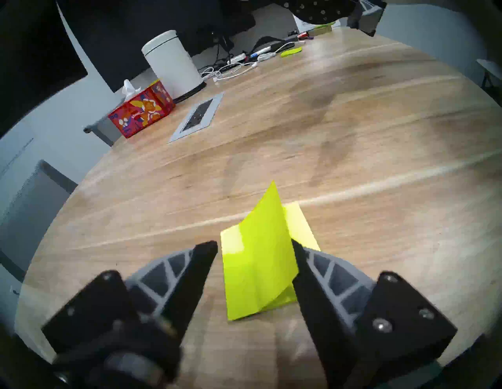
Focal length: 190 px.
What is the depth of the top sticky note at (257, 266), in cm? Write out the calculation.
Physical size ≈ 8.6 cm
Edge pixels: (225, 299), (305, 219)
Apparent size = √((305 − 225)² + (299 − 219)²) = 113 px
Depth = focal length × physical size / apparent size = 190 × 8.6 / 113 = 14.5 cm
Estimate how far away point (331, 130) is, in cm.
22.8
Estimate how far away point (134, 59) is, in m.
1.010
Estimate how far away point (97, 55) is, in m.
0.970
